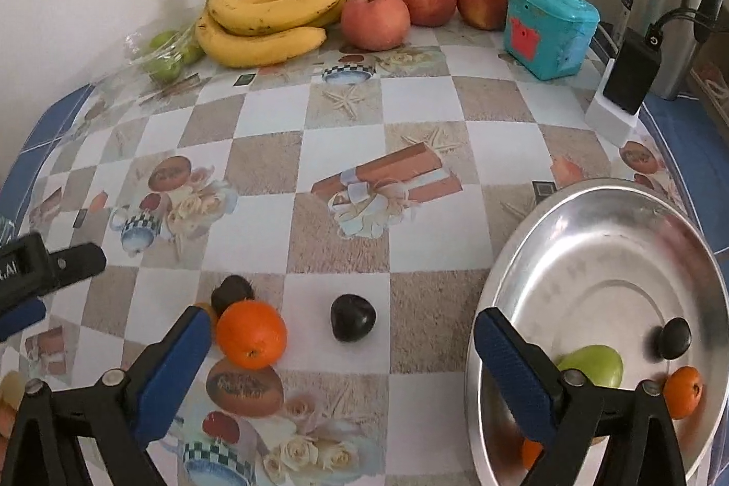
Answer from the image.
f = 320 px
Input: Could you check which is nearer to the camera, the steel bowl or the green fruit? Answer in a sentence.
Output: Of the steel bowl and the green fruit, nearest the camera position is the green fruit.
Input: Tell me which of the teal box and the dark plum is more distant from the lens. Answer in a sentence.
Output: For the teal box versus the dark plum, the deeper object is the teal box.
